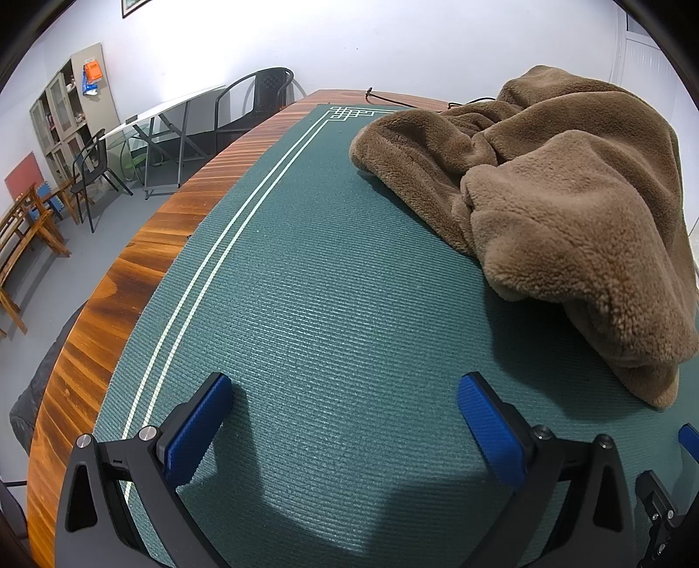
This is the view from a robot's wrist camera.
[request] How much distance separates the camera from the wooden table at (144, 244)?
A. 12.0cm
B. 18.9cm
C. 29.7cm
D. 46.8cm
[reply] B
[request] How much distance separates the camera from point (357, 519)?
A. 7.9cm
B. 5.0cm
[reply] A
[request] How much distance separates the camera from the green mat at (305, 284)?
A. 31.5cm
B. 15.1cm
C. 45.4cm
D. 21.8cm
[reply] B
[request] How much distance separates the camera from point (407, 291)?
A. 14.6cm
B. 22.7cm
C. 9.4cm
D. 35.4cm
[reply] A
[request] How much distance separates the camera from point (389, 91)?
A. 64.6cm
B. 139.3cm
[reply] B
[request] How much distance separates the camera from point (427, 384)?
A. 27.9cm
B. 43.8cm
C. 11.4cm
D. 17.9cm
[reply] C
